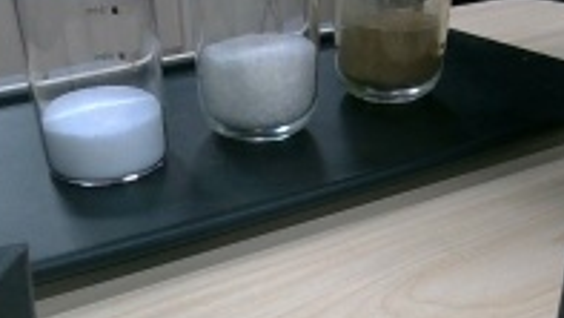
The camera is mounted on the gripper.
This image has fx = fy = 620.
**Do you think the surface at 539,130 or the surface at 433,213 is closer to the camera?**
the surface at 433,213

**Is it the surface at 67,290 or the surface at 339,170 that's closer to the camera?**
the surface at 67,290

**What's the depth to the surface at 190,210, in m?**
0.250 metres

